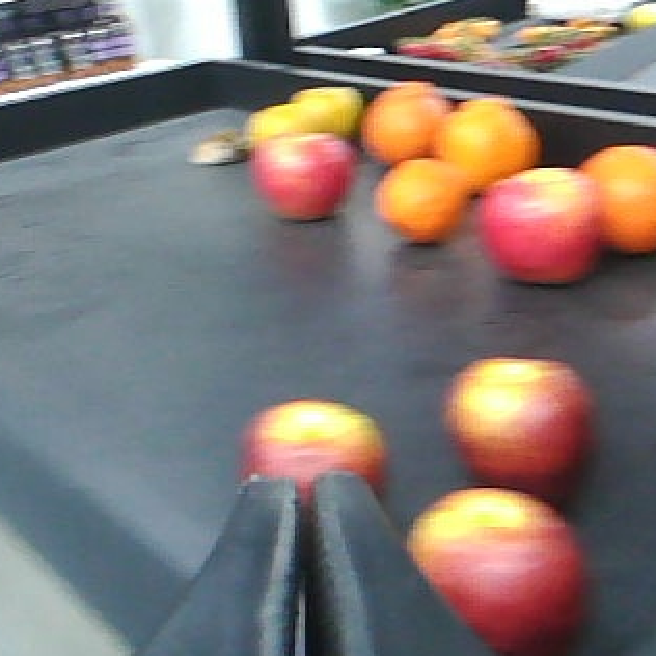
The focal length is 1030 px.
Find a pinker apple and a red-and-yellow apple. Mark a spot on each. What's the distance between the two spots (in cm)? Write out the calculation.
Pinker apple: pixel (304, 173), depth ≈ 100.0 cm
Red-and-yellow apple: pixel (515, 412), depth ≈ 52.7 cm
Offset across the image ≈ 20.9 cm
Depth offset = 100.0 - 52.7 = 47.3 cm
Total distance = √(offset across the image² + depth offset²) = √(20.9² + 47.3²) = 51.7 cm
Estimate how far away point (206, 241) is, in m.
1.007
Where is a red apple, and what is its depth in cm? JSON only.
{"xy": [497, 551], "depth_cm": 41.8}
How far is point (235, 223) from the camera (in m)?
1.051
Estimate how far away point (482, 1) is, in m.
1.862
